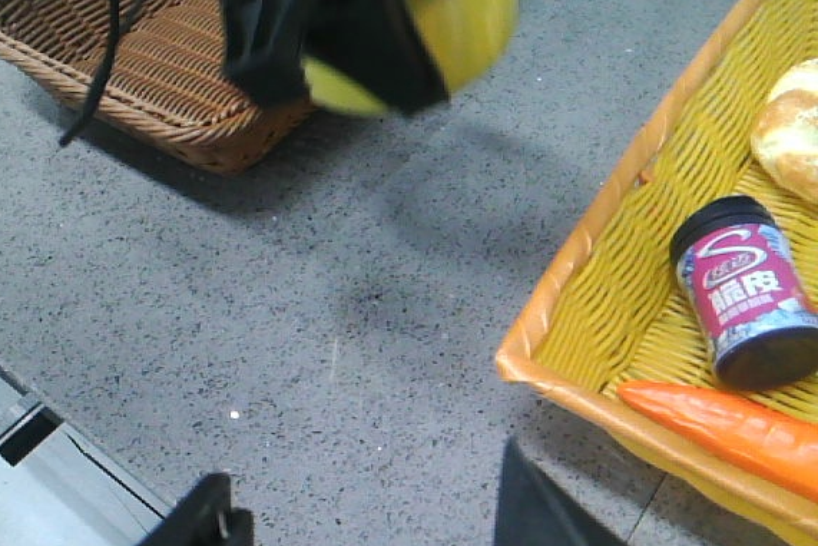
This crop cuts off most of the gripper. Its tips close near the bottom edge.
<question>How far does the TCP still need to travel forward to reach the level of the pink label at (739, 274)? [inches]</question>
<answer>Approx. 7.9 inches</answer>
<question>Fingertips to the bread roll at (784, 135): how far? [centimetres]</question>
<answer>Approx. 36.9 centimetres</answer>
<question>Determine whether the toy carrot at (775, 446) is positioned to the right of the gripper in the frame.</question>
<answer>Yes</answer>
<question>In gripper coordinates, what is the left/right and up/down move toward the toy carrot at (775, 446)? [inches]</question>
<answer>6.3 inches right; 2.8 inches down</answer>
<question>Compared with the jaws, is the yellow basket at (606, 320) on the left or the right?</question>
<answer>Right</answer>
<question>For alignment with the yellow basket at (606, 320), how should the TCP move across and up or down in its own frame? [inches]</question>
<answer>4.3 inches right; 1.5 inches down</answer>
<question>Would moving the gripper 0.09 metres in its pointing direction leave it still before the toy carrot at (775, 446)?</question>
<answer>Yes</answer>
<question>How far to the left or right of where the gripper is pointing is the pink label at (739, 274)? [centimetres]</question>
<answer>16.3 centimetres right</answer>
